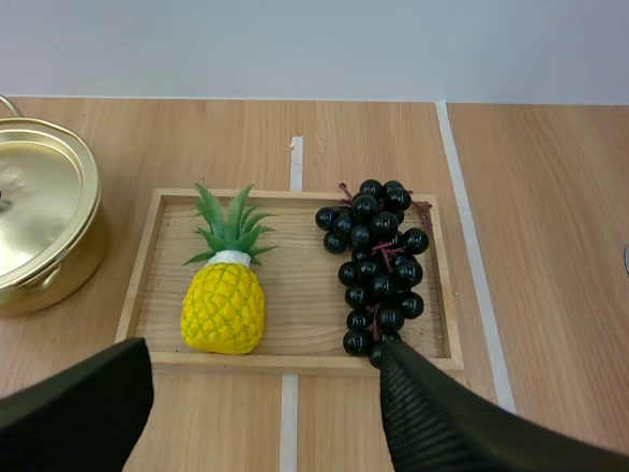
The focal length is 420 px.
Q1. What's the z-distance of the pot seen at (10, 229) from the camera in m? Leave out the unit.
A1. 0.300

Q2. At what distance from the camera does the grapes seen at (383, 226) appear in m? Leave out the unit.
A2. 0.311

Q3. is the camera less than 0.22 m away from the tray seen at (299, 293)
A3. no

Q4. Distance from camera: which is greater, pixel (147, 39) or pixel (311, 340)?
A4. pixel (147, 39)

